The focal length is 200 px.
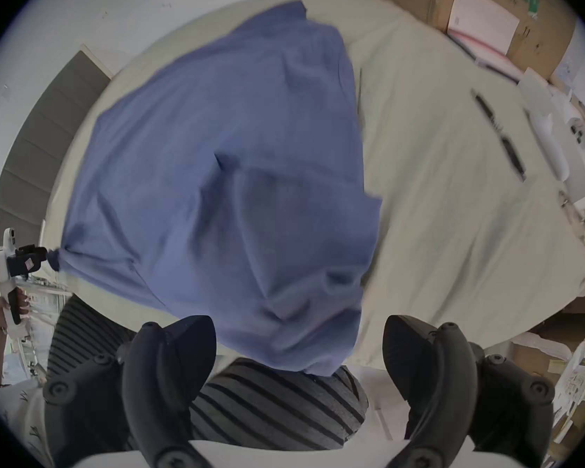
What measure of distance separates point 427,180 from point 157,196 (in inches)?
11.79

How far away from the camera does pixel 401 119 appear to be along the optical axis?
0.158m

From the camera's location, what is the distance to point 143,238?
0.214m

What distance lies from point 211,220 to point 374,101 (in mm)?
216

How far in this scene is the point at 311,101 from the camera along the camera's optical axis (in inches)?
8.14

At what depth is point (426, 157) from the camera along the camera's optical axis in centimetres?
14.7

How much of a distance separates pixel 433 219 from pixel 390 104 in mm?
129

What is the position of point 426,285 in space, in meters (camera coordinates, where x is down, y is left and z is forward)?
(0.040, -0.103, 0.128)

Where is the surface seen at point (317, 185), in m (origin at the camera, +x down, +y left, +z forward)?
(-0.048, -0.025, 0.190)

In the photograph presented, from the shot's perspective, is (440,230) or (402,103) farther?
(402,103)

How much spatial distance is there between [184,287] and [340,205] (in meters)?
0.188

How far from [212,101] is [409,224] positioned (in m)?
0.275

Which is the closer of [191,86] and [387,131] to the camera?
[387,131]

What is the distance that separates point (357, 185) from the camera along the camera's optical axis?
6.75 inches

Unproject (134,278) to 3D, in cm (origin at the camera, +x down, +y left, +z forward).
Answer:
(6.2, 22.0, 21.4)

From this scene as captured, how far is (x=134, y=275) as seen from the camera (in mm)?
214

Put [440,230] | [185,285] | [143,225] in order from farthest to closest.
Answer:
[143,225] > [185,285] > [440,230]

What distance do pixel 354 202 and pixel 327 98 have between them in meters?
0.146

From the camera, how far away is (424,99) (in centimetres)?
15.9

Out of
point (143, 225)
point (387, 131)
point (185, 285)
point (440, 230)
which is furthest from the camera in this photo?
point (143, 225)

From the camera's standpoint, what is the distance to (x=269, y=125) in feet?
0.673

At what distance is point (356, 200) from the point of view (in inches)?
6.60

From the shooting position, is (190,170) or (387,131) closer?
(387,131)
